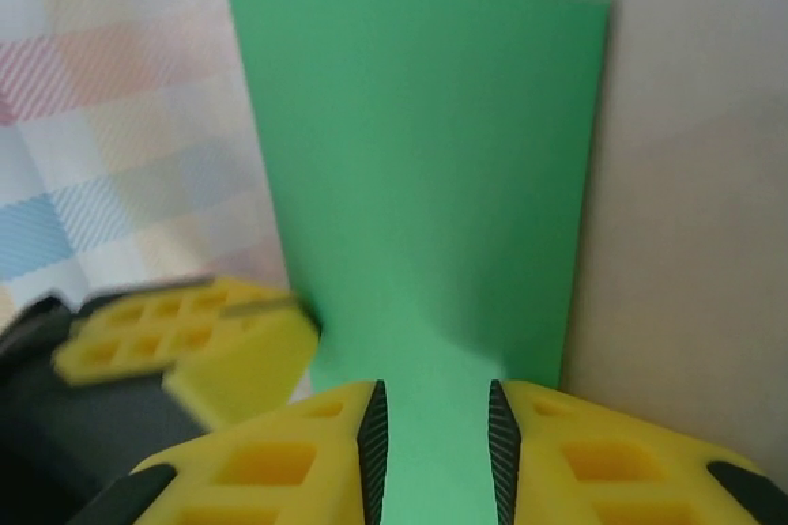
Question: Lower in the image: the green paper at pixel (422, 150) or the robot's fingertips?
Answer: The robot's fingertips.

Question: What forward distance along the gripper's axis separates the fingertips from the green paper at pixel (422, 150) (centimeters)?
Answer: About 2 cm.

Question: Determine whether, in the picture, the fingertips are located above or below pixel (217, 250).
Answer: Below.

